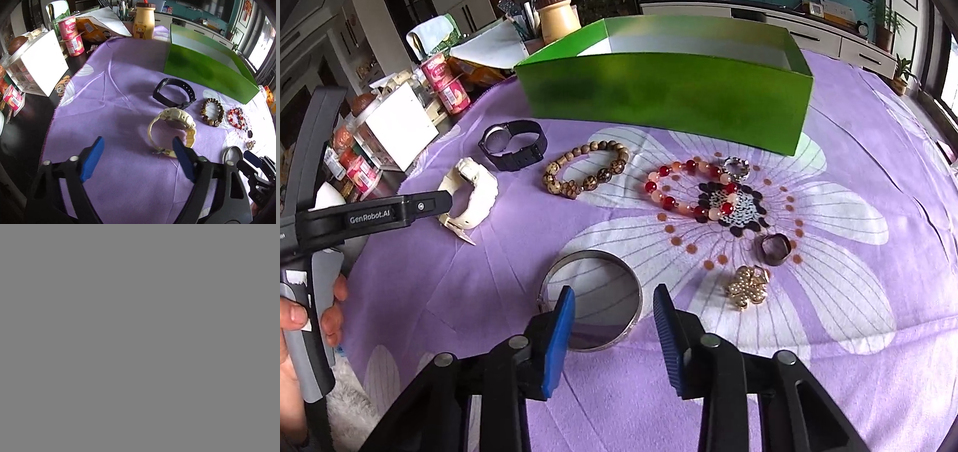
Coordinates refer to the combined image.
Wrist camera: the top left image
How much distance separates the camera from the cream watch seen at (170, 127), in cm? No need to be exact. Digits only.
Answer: 15
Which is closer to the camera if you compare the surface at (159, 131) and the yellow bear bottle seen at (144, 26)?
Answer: surface at (159, 131)
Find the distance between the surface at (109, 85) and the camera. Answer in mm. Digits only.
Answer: 185
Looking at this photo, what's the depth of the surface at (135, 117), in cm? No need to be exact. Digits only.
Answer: 16
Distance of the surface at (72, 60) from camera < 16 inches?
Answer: yes
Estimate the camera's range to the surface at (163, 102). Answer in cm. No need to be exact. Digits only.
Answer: 16
